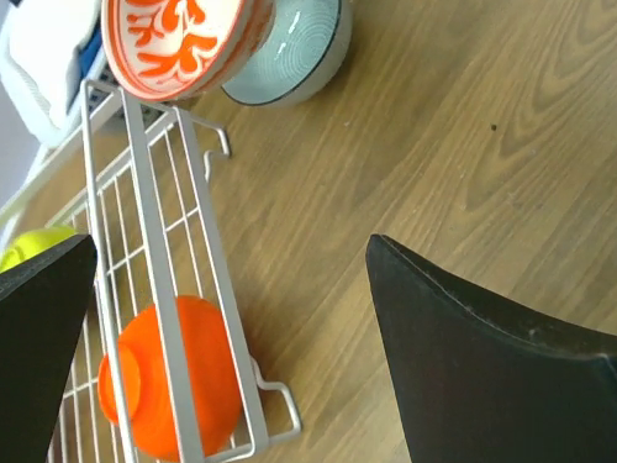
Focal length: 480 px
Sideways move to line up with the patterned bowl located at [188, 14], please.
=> 2.9 cm left.
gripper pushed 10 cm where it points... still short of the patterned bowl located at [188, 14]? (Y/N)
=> Y.
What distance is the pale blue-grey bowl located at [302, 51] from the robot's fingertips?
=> 24.7 cm.
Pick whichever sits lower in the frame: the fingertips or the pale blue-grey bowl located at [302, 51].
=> The fingertips.
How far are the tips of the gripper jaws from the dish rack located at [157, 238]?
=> 16.5 cm.
